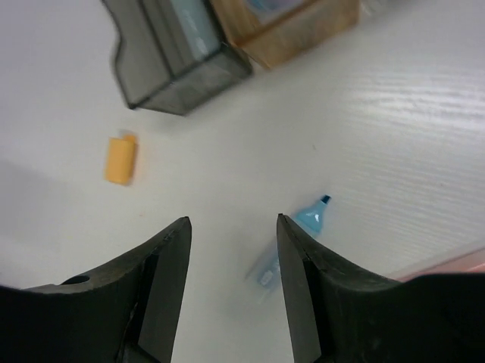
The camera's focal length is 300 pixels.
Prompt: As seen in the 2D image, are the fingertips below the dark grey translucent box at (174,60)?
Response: Yes

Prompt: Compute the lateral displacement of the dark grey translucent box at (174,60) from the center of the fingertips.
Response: Left 3.8 cm

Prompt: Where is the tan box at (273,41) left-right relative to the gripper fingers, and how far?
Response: Right 2.4 cm

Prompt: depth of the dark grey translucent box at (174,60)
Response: 18.7 cm

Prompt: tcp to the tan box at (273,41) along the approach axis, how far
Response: 10.1 cm

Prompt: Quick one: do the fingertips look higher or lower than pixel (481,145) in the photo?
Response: Lower

